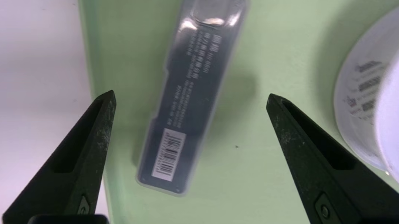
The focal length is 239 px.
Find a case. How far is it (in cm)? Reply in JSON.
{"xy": [194, 88], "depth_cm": 14.2}
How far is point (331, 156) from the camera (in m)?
0.082
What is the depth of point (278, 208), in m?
0.162
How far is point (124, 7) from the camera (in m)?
0.141
